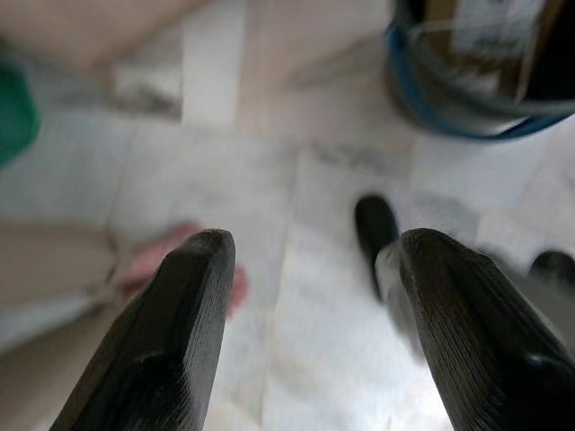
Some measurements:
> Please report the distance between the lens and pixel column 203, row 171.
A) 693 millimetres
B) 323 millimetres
A
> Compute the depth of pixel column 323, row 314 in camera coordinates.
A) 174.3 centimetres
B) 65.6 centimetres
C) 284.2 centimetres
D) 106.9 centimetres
B
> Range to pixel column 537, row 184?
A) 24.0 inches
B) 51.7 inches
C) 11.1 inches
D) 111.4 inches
A
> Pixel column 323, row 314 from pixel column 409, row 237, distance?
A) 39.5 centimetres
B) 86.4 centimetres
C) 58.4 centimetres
C
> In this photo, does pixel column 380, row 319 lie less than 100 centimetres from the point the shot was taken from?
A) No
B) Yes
B
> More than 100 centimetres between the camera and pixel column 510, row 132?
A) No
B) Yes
A
